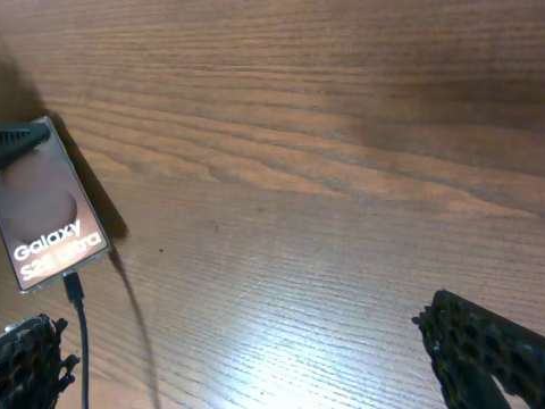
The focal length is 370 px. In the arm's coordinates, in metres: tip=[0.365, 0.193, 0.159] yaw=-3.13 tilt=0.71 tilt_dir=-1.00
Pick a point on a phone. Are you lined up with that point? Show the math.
Phone: pixel (51, 228)
Where the gripper would land if lowered straight down: (333, 292)
Error right in the image ≈ -0.225 m
Error up in the image ≈ 0.046 m
Image right, in the arm's axes = (cos(yaw), sin(yaw)) = (cos(-3.13), sin(-3.13)) = (-1.000, -0.012)
Image up, in the arm's axes = (-sin(yaw), cos(yaw)) = (0.012, -1.000)
Move = error right × image right + error up × image up = -0.225 × (-1.000, -0.012) + 0.046 × (0.012, -1.000) = (0.226, -0.043) m
Target = tip + move = (0.365, 0.193) + (0.226, -0.043) = (0.591, 0.150) m
Distance to move = √(0.226² + (-0.043)²) = 0.230 m
Lined up (within 0.02 m)? 0.230 ≥ 0.02, so no
